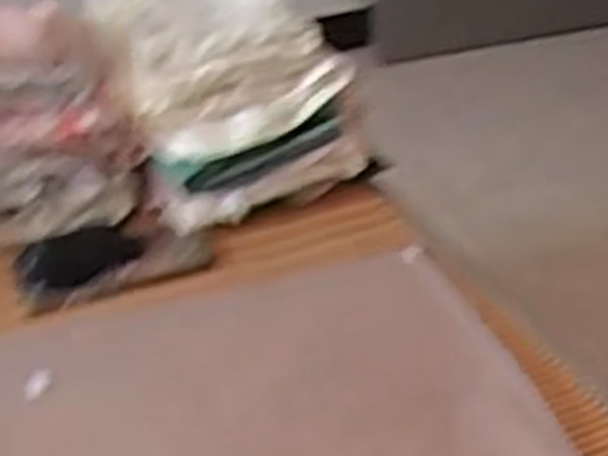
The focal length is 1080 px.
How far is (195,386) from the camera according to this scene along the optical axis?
83.0 cm

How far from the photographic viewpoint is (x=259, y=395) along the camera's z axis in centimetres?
81.5

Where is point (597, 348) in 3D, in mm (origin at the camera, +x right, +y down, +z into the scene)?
(437, 180, 1582)

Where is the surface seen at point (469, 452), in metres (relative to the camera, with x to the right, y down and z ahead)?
(0.116, 0.157, 0.743)

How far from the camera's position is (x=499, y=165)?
2.030 metres

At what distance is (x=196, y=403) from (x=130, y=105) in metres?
0.337

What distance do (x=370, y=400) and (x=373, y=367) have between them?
37 mm

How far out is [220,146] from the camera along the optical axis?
105.6 cm

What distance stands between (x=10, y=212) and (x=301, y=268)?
28.9cm

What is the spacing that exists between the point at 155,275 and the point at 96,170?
123mm

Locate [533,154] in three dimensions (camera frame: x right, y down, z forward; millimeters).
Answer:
(434, -136, 2049)

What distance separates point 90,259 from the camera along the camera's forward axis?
0.982m

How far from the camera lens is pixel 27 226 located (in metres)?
1.064

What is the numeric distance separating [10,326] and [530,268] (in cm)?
99.6

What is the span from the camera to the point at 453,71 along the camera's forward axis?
264.2 cm

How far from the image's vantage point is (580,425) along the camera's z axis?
2.485 feet

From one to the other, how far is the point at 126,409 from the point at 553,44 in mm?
1990

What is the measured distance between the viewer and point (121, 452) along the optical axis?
77.0 centimetres
